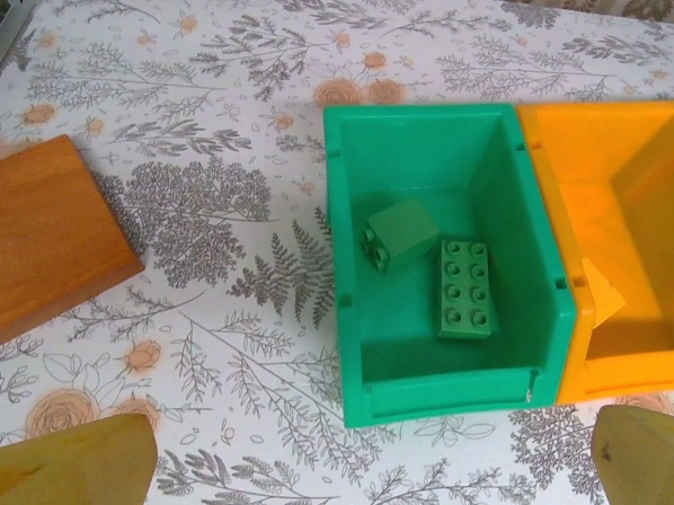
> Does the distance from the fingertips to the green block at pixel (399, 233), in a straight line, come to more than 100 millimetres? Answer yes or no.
Yes
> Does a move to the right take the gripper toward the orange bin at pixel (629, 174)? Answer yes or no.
Yes
